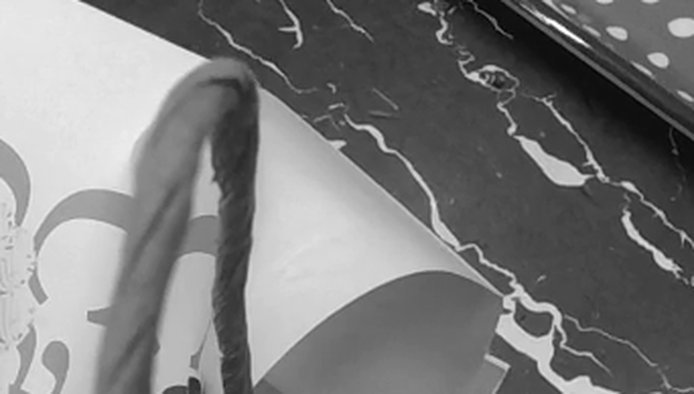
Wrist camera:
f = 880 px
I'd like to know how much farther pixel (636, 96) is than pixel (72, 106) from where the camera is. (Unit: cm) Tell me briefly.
About 13.1 cm.
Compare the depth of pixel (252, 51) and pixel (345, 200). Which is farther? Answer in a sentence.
Pixel (252, 51) lies farther out.
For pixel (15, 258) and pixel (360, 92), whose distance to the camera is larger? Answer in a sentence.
Pixel (360, 92) is more distant.
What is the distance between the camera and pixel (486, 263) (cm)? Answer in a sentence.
It's 30.2 cm away.
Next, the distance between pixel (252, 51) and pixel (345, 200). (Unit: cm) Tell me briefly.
About 17.4 cm.
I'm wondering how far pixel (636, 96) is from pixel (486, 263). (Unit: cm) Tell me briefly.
Roughly 7.2 cm.
